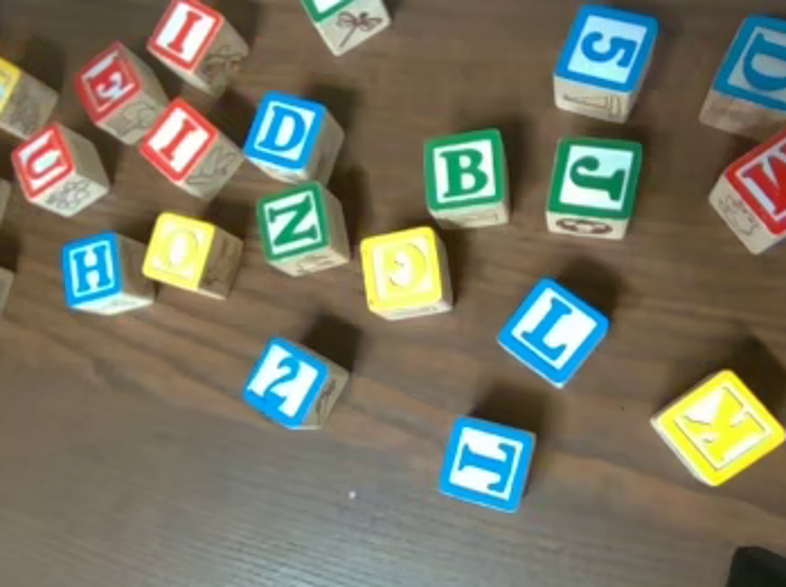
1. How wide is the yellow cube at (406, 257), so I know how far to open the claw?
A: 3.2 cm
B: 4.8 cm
A
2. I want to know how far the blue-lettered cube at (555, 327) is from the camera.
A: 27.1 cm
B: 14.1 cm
A
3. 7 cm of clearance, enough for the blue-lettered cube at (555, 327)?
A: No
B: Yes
B
